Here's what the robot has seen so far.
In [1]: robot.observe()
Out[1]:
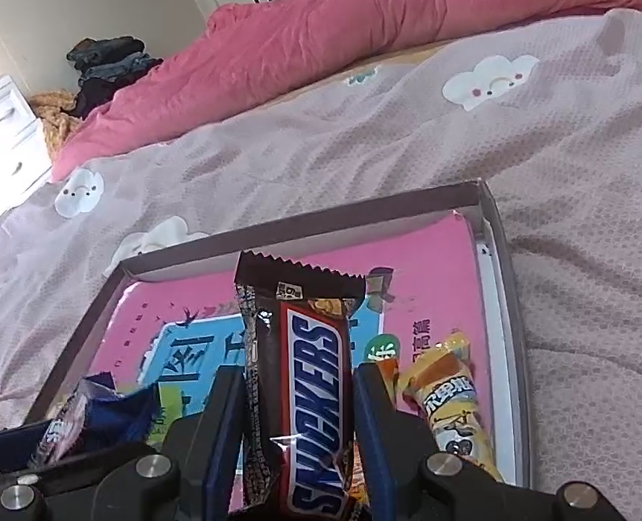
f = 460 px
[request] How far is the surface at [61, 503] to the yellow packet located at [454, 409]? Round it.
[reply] My estimate is 13 centimetres.
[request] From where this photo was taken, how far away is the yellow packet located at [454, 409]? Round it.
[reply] 16 centimetres or so.
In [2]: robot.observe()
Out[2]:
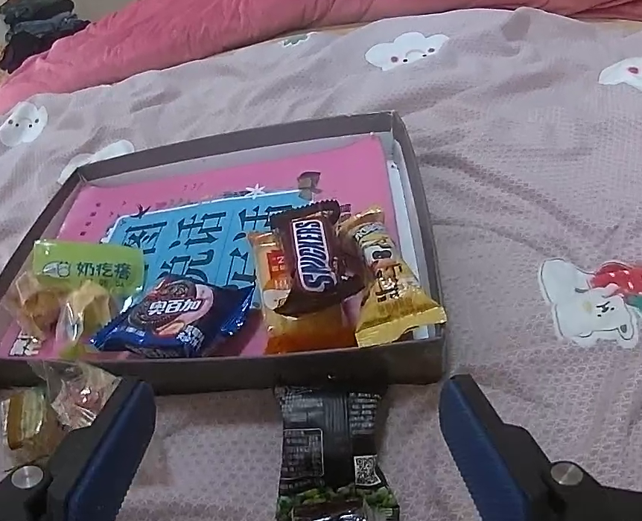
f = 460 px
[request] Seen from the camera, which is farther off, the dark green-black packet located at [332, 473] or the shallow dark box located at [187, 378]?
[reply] The shallow dark box is more distant.
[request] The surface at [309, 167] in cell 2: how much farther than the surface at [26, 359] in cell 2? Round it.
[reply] I'd say 14 centimetres.
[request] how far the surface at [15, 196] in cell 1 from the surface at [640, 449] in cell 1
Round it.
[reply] 176 centimetres
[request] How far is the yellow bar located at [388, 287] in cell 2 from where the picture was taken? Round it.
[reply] 20 centimetres or so.
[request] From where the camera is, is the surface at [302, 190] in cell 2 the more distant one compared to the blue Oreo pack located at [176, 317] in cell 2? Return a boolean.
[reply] True
